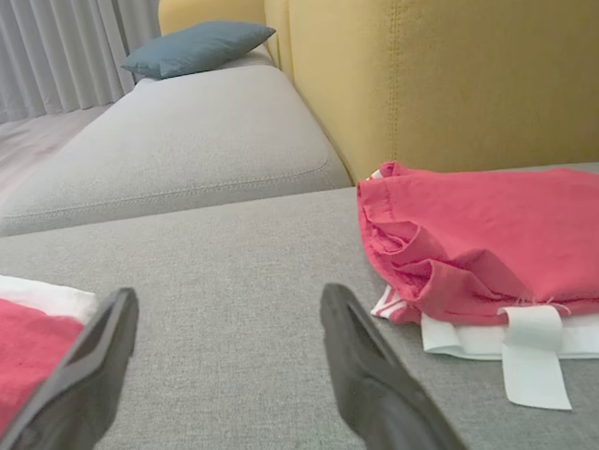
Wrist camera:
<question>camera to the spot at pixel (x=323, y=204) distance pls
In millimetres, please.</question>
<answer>435 millimetres.</answer>
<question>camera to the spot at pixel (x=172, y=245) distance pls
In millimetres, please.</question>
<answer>368 millimetres.</answer>
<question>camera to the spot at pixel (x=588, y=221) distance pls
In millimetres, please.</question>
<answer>284 millimetres.</answer>
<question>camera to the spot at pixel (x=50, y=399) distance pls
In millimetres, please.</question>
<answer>68 millimetres.</answer>
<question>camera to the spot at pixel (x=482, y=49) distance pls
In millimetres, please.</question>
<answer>543 millimetres.</answer>
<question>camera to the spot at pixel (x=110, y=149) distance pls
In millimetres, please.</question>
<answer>751 millimetres.</answer>
